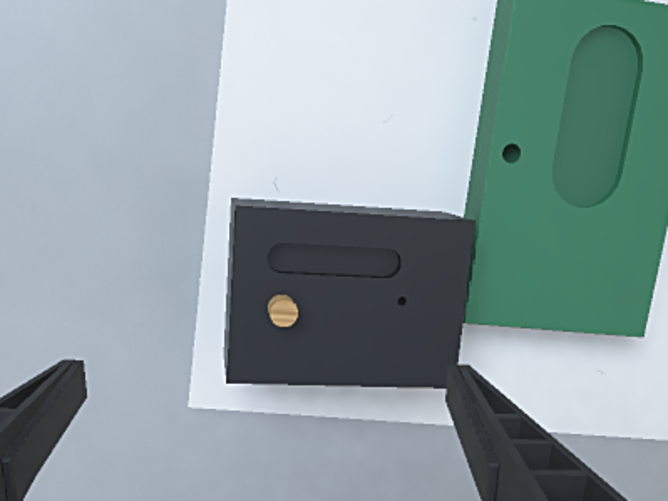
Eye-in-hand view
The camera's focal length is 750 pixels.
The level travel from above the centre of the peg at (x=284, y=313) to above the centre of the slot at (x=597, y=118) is 0.16 m.
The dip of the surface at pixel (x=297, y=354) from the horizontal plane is 0 deg.
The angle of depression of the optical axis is 77 deg.
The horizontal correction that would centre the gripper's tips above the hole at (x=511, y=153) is 0.13 m.
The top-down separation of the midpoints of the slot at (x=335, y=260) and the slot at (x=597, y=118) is 0.13 m.
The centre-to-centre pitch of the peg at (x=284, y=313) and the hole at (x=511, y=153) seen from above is 0.12 m.
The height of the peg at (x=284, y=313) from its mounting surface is 0.01 m.
